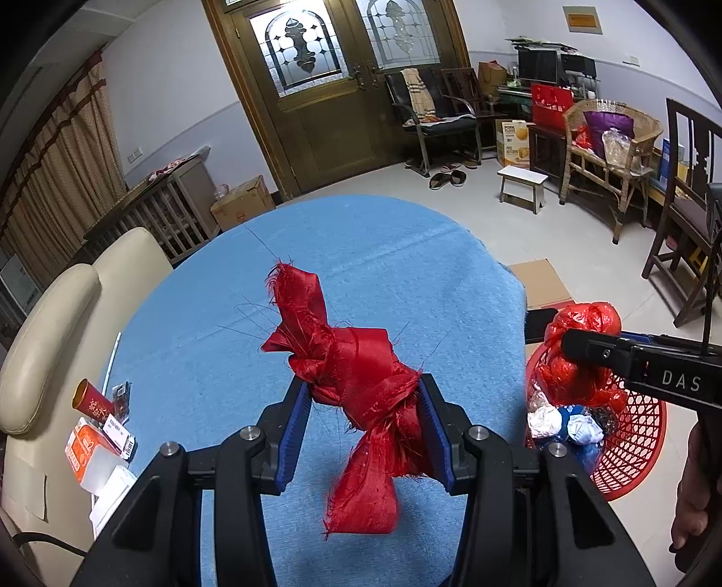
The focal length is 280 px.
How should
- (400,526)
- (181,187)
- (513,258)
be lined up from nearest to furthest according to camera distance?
(400,526) < (513,258) < (181,187)

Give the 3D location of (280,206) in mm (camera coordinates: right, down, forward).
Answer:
(-778, -1011, 2497)

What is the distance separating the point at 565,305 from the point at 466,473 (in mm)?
586

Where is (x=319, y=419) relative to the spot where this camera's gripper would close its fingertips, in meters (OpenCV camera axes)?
(-0.043, 0.081, 0.144)

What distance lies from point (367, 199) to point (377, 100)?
2.253 metres

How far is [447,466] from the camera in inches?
2.58

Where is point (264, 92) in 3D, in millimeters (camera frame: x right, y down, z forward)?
(-848, -1933, 1785)

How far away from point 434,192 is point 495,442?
6.915 feet

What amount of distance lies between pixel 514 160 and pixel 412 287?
7.586 ft

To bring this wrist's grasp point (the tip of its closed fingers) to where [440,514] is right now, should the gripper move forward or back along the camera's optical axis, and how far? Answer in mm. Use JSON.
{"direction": "forward", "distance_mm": 47}

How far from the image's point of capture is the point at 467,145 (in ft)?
7.317

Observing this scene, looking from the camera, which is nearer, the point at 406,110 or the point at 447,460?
the point at 447,460

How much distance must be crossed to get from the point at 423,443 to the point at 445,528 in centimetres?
15.2

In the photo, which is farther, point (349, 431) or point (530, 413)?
point (530, 413)

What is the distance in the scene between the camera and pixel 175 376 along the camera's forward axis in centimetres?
37.8

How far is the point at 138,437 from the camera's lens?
30.5 centimetres

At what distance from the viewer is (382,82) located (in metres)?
1.932

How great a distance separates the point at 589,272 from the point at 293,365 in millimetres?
1476

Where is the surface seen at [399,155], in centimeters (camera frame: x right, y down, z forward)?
(40.4, -158.8, 250.5)

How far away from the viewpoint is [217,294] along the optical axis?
0.505 metres

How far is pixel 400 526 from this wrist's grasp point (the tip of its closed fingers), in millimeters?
158

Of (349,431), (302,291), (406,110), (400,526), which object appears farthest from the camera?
(406,110)

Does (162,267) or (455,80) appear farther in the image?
(455,80)

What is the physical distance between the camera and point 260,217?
0.730 meters

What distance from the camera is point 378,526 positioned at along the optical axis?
0.263 feet

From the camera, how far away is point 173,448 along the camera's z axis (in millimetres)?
61

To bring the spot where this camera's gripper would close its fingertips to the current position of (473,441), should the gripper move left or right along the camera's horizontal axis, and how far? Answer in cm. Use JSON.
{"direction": "right", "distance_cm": 3.3}
